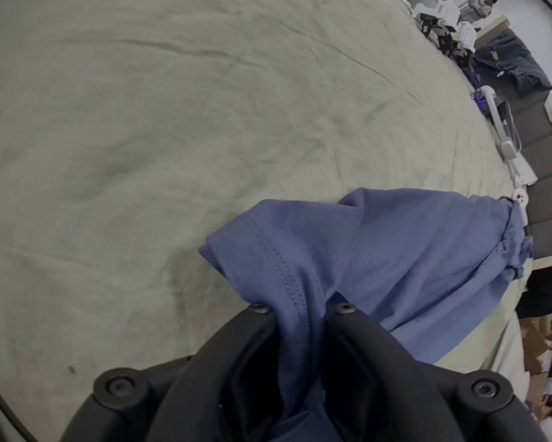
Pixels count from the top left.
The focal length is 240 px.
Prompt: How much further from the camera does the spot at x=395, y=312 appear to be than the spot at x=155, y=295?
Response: approx. 4.4 cm

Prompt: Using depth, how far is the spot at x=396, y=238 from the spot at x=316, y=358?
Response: approx. 9.3 cm

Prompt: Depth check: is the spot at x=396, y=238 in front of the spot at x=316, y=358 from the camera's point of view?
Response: no

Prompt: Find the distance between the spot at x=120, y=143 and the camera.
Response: approx. 10.1 cm

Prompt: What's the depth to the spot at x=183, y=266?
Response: approx. 10.5 cm

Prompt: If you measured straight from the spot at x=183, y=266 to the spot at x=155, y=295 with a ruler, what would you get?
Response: approx. 1.9 cm

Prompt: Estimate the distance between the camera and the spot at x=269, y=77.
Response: approx. 15.2 cm

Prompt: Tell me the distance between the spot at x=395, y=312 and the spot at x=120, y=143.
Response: approx. 19.2 cm

